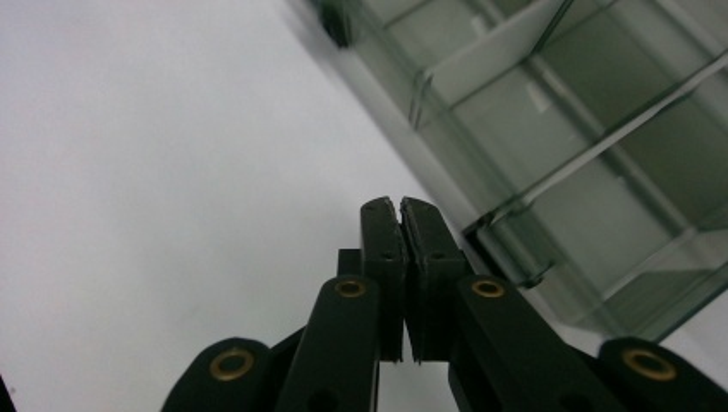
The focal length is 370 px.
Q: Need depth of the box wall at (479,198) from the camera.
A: ~13 centimeters
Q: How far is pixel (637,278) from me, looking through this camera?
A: ~13 centimeters
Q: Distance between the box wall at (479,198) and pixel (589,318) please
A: ~5 centimeters
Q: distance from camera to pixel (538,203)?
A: ~15 centimeters
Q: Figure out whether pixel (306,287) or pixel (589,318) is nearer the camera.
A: pixel (589,318)
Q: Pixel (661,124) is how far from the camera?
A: ~14 centimeters
